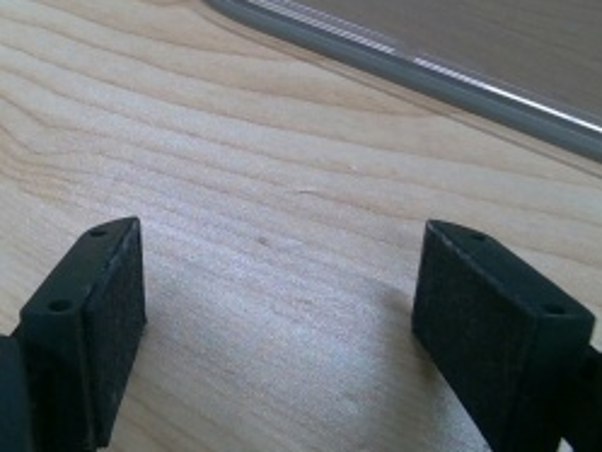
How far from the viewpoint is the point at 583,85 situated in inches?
5.87

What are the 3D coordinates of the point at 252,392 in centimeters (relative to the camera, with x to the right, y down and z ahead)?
(-0.9, 3.2, 9.8)

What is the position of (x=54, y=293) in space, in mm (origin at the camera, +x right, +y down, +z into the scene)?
(-32, 9, 65)

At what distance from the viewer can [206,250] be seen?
4.44 inches

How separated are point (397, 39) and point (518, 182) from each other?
0.052m

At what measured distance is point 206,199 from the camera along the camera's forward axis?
4.70 inches

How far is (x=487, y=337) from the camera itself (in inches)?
3.00

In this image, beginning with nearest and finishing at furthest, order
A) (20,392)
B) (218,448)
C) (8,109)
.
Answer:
(20,392), (218,448), (8,109)

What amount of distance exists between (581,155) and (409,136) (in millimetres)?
42

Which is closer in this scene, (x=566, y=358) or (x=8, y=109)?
(x=566, y=358)

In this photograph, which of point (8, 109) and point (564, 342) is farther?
point (8, 109)

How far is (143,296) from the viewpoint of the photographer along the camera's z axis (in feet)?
0.338

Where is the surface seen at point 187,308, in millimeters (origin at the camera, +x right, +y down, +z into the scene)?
(-23, 17, 105)

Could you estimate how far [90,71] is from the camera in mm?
137

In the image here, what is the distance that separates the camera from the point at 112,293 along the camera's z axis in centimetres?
7.2

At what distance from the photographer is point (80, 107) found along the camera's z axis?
0.130 meters

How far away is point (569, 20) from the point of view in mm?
163

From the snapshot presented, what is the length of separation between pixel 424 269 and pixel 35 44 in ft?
0.398

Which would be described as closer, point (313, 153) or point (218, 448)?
point (218, 448)

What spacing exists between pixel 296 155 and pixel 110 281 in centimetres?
6.7

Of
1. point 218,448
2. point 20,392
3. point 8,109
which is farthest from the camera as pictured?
point 8,109
